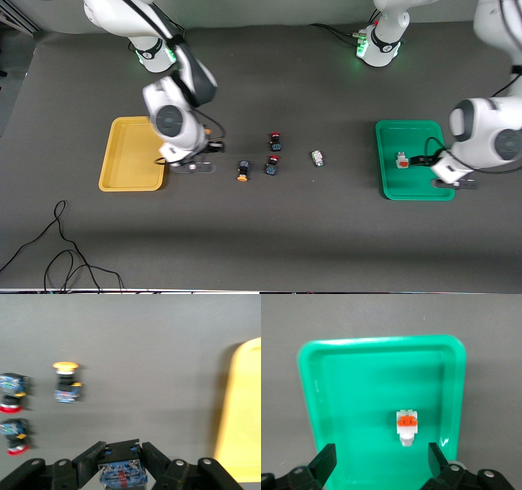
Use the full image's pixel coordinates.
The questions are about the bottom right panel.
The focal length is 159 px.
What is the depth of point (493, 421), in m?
0.305
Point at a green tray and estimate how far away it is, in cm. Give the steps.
Position in the image: (384, 376)
Endpoints: (309, 416), (461, 411)
Apparent span = √((461 − 309)² + (416 − 411)²) = 152 px
Physical span ≈ 26.6 cm
Depth = focal length × physical span / apparent span = 159 × 26.6 / 152 = 27.8 cm
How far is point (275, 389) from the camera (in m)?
0.295
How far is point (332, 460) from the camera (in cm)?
14.1
